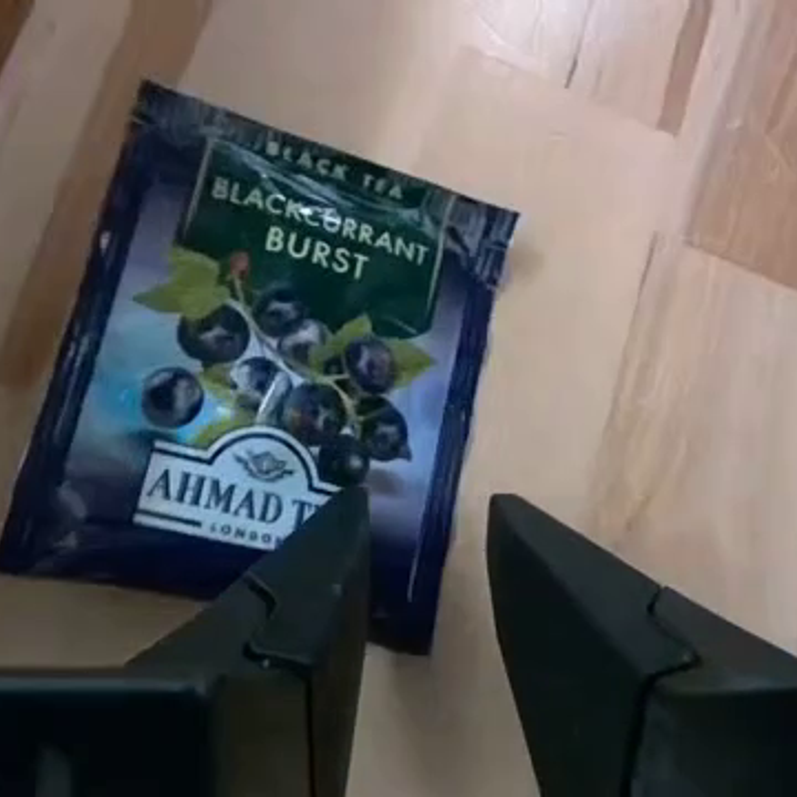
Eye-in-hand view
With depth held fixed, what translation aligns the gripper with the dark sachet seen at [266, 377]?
1.1 inches left and 0.8 inches up
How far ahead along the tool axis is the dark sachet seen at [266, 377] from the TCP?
0.4 inches
